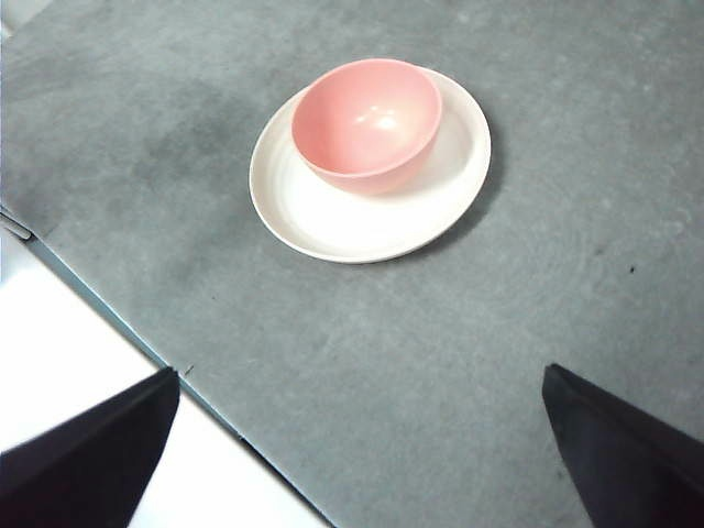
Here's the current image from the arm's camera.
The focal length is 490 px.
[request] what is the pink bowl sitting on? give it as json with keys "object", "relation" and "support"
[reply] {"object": "pink bowl", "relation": "on", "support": "white plate"}
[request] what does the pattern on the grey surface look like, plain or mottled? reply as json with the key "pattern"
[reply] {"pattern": "mottled"}
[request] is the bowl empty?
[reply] yes, it's empty
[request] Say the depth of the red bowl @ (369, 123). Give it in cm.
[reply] 43.6 cm
